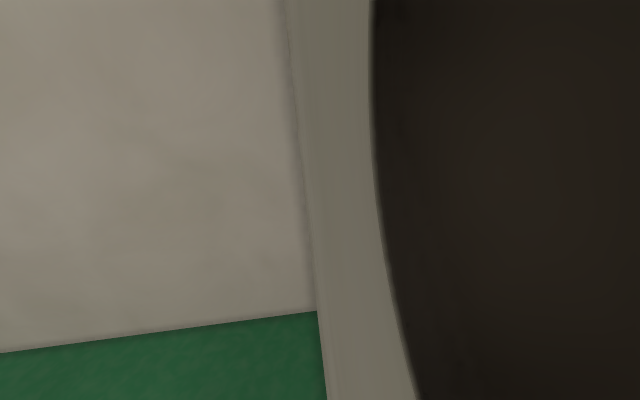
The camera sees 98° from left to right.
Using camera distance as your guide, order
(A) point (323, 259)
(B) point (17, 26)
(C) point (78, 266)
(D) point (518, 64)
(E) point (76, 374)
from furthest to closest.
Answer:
(E) point (76, 374) → (C) point (78, 266) → (B) point (17, 26) → (A) point (323, 259) → (D) point (518, 64)

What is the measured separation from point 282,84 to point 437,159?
67.8 centimetres

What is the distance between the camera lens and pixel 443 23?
3.82 inches

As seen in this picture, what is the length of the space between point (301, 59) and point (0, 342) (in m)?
1.617

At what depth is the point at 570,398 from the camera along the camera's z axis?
0.063m

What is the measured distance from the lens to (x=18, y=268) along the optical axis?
895mm

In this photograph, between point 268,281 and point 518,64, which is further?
point 268,281

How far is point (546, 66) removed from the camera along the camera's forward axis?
0.060 metres

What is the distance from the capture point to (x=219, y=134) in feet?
2.485

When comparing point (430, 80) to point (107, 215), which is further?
point (107, 215)

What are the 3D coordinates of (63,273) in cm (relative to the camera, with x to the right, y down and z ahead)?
(-84.5, 24.2, 92.2)

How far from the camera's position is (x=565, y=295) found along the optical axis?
0.062 metres

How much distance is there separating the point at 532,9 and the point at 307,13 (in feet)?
0.164

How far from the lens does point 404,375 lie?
0.68 inches

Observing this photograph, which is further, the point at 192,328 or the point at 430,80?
the point at 192,328

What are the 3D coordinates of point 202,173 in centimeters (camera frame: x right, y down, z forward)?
(-33.8, -7.6, 80.6)

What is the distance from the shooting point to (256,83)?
0.706 m

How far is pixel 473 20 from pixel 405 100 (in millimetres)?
56

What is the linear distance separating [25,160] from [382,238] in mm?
986

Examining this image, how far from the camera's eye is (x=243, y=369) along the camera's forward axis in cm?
95.1

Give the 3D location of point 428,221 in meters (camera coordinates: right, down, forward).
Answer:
(0.049, 0.010, 0.126)

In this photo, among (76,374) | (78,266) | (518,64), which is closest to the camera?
(518,64)

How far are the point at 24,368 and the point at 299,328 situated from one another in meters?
0.994
